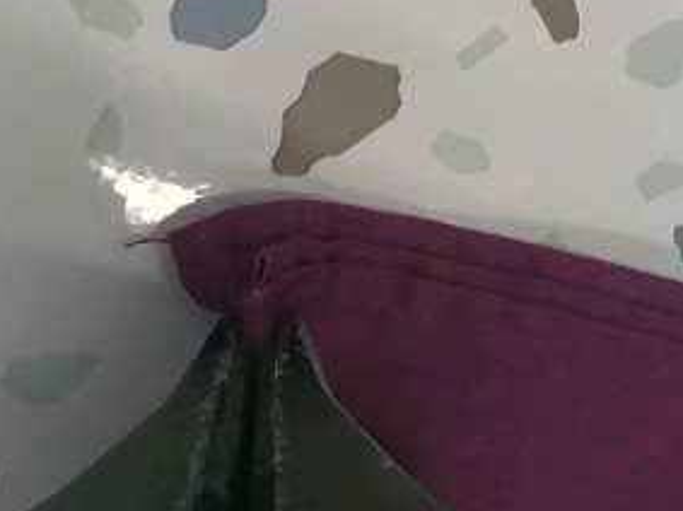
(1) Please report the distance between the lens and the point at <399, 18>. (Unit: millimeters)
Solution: Roughly 155 millimeters
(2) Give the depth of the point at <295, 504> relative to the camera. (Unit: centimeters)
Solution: Roughly 7.9 centimeters
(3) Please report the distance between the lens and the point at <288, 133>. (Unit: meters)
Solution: Roughly 0.151 meters
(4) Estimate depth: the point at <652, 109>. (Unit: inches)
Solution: Roughly 6.9 inches
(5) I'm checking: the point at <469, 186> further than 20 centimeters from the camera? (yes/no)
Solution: No
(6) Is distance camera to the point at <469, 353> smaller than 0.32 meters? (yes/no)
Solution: Yes
